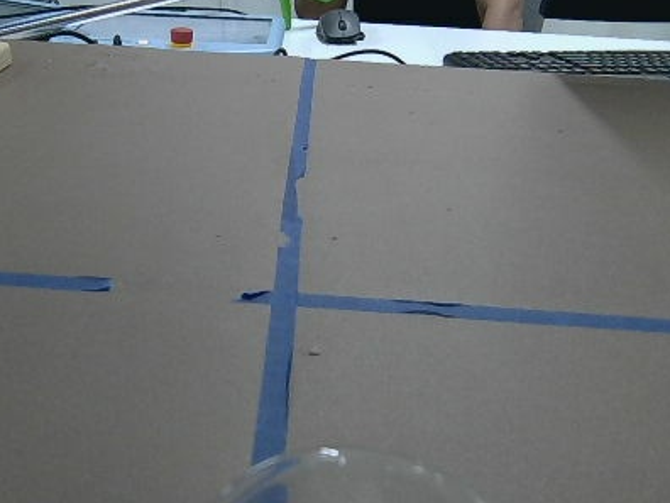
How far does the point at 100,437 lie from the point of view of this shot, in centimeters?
I'd estimate 23.8 cm.

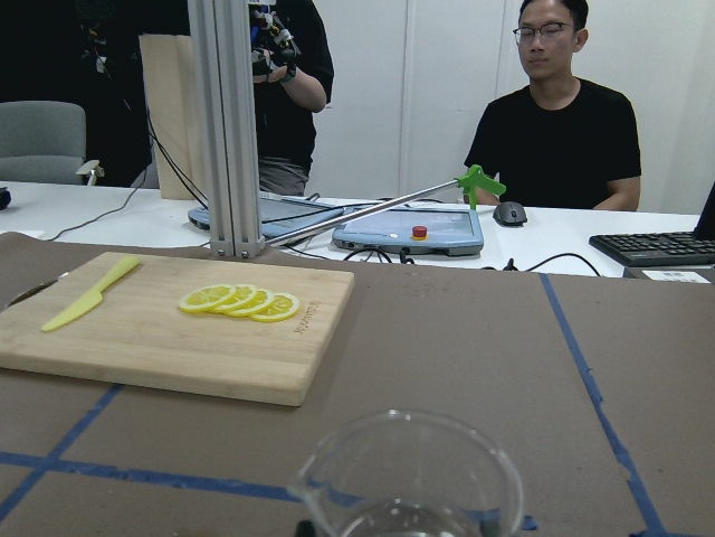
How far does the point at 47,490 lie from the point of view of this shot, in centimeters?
I'd estimate 33.1 cm.

